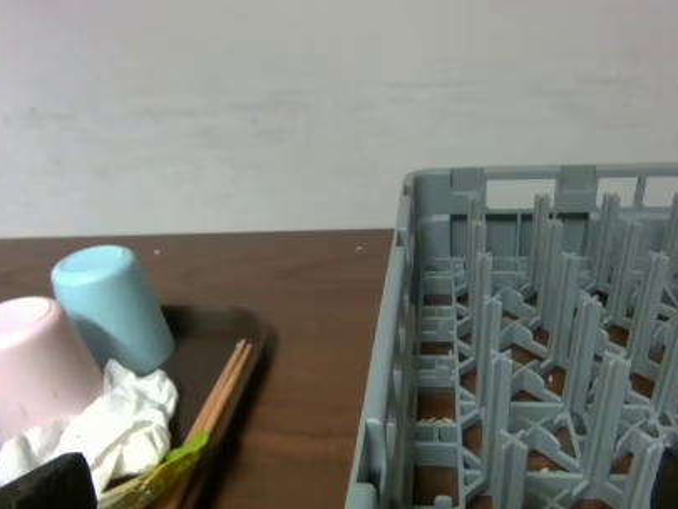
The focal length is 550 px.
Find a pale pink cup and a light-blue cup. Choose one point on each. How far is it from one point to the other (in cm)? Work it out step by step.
Pale pink cup: pixel (30, 362), depth ≈ 30.6 cm
Light-blue cup: pixel (104, 293), depth ≈ 36.9 cm
Offset across the image ≈ 4.1 cm
Depth offset = 36.9 − 30.6 = 6.3 cm
Straight-line distance = √(offset across the image² + depth offset²) = √(4.1² + 6.3²) = 7.5 cm
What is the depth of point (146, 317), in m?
0.40
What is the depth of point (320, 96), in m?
0.55
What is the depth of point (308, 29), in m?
0.52
